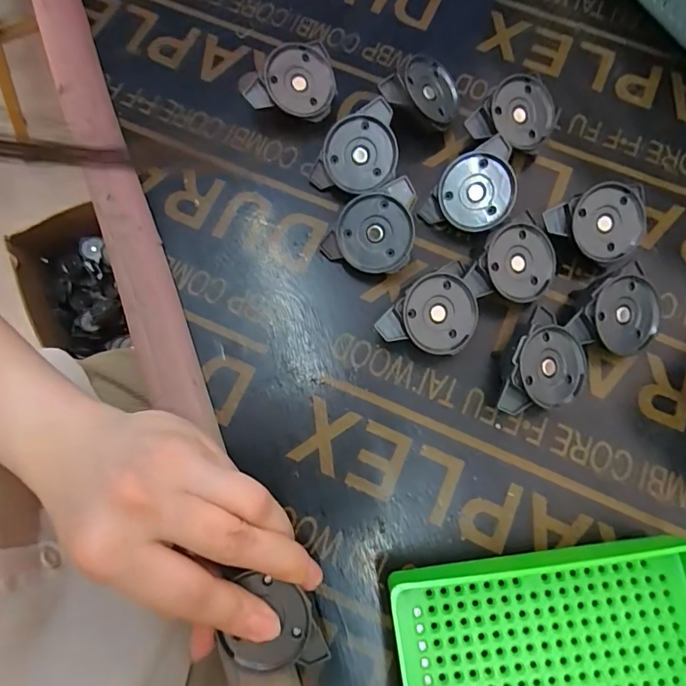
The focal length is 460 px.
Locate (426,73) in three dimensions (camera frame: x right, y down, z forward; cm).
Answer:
(5.1, -16.5, 28.2)

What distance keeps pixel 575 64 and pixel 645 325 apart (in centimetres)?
18.9

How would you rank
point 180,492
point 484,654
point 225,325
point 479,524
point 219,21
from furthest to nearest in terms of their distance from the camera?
point 219,21 → point 225,325 → point 479,524 → point 484,654 → point 180,492

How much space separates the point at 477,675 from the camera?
21.0 cm

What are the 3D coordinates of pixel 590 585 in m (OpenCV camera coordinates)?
(0.118, 0.116, 0.220)

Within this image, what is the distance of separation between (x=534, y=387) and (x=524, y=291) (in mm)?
55

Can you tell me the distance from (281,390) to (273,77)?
18.7 cm

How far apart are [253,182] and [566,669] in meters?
0.305

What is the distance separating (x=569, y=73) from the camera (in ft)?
1.017

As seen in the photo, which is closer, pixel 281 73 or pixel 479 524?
pixel 479 524

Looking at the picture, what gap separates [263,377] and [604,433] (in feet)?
0.617

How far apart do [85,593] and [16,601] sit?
0.051 meters

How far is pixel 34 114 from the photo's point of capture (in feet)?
4.716

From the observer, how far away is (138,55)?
316 millimetres

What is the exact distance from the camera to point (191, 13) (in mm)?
327

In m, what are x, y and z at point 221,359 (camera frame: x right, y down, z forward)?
(-0.068, 0.009, 0.260)

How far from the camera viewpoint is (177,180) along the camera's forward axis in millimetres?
287

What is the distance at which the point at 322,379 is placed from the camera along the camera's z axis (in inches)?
10.11

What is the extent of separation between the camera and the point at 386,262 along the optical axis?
0.855ft

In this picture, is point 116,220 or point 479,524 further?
point 116,220

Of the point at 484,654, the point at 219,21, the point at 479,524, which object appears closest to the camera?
the point at 484,654

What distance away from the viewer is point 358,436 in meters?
0.250

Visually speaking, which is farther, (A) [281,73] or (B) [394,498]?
(A) [281,73]
